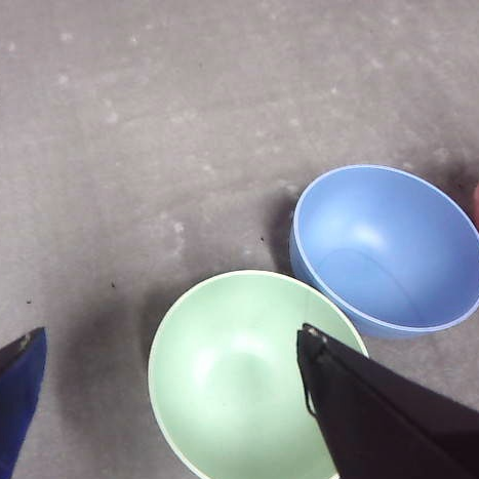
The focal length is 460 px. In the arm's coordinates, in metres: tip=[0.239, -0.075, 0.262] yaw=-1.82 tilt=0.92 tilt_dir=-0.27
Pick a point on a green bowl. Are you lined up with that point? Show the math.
Green bowl: pixel (225, 382)
Where the gripper would land, going straight down: (168, 446)
Gap right in the image ~ 0.046 m
Gap up in the image ~ 0.056 m
Image right, in the arm's axes = (cos(yaw), sin(yaw)) = (cos(-1.82), sin(-1.82)) = (-0.247, -0.969)
Image up, in the arm's axes = (-sin(yaw), cos(yaw)) = (0.969, -0.247)
Move = gap right * image right + gap up * image up = 0.046 * (-0.247, -0.969) + 0.056 * (0.969, -0.247) = (0.043, -0.058) m
New position = tip + move = (0.239, -0.075) + (0.043, -0.058) = (0.282, -0.133) m
Distance to move = sqrt(0.043**2 + (-0.058)**2) = 0.072 m
Lined up (within 0.02 m)? 0.072 >= 0.02, so no
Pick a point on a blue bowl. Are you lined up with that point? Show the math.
Blue bowl: pixel (383, 241)
Where the gripper would land, going straight down: (168, 446)
Gap right in the image ~ 0.196 m
Gap up in the image ~ 0.180 m
Image right, in the arm's axes = (cos(yaw), sin(yaw)) = (cos(-1.82), sin(-1.82)) = (-0.247, -0.969)
Image up, in the arm's axes = (-sin(yaw), cos(yaw)) = (0.969, -0.247)
Move = gap right * image right + gap up * image up = 0.196 * (-0.247, -0.969) + 0.180 * (0.969, -0.247) = (0.126, -0.234) m
New position = tip + move = (0.239, -0.075) + (0.126, -0.234) = (0.365, -0.309) m
Distance to move = sqrt(0.126**2 + (-0.234)**2) = 0.266 m
Lined up (within 0.02 m)? 0.266 >= 0.02, so no
